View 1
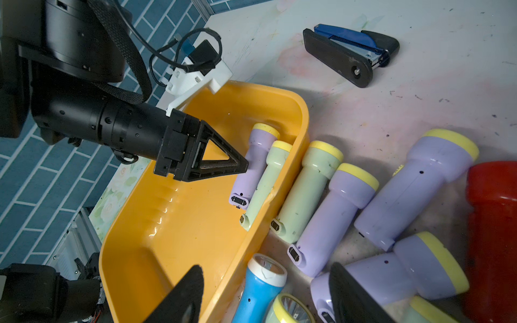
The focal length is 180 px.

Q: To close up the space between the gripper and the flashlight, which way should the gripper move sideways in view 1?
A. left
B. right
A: B
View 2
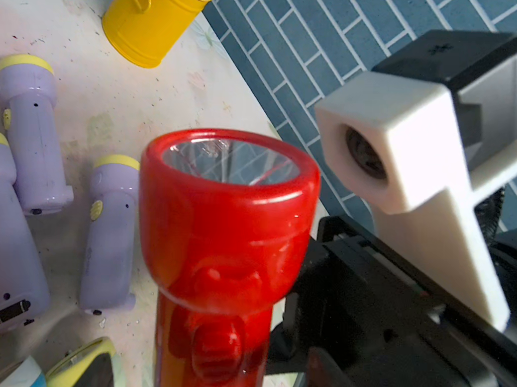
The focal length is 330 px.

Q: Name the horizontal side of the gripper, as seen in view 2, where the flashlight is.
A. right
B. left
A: B
